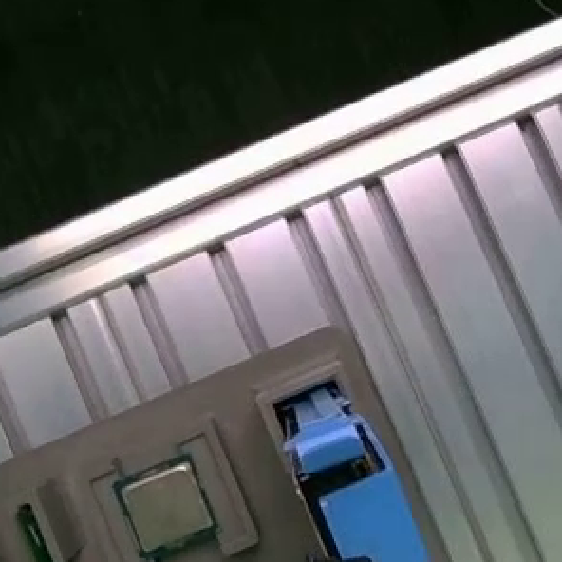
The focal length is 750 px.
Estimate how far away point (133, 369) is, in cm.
34.9
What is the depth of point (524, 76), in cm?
36.0
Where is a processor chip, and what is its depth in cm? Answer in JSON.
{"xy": [162, 498], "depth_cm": 32.6}
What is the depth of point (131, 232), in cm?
35.7
